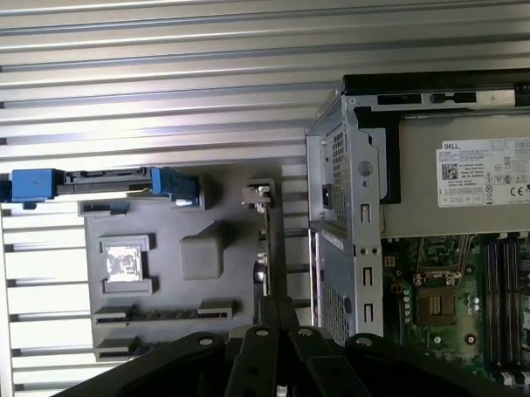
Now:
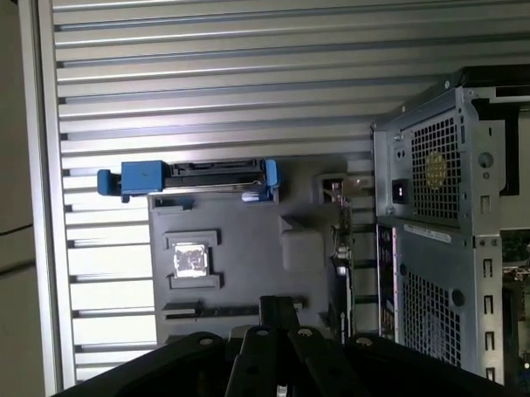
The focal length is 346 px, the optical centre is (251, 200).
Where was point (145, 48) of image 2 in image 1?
[81, 53]
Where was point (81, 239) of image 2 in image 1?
[20, 243]
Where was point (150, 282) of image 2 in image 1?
[86, 286]
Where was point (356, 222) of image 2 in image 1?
[292, 227]
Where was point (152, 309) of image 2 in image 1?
[88, 313]
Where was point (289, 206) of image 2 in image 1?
[221, 211]
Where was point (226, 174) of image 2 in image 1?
[117, 182]
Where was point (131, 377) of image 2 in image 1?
on the gripper
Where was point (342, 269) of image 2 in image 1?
[261, 274]
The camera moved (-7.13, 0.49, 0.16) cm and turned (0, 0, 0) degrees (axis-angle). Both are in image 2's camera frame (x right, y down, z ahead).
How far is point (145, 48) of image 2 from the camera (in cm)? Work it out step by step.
In image 1: (81, 53)
Lens distortion: small
With the camera's turn undone = (81, 53) rotated by (0, 0, 0) degrees = (81, 53)
Parallax in x = 81 − 145 = -64 px
Pixels from centre = 81 − 251 = -170 px
Depth = (focal length × move right − pixels from centre × move ahead) / parallax = (346 × (-7.13) − (-170) × 0.16) / (-64) = (-2466.98 − (-27.2)) / (-64) = -2439.78 / (-64) = 38.1 cm
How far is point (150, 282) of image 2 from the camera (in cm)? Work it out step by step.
In image 1: (86, 286)
Lens distortion: small
With the camera's turn undone = (86, 286) rotated by (0, 0, 0) degrees = (86, 286)
Parallax in x = 86 − 150 = -64 px
Pixels from centre = 86 − 251 = -165 px
Depth = (focal length × move right − pixels from centre × move ahead) / parallax = (346 × (-7.13) − (-165) × 0.16) / (-64) = (-2466.98 − (-26.4)) / (-64) = -2440.58 / (-64) = 38.1 cm
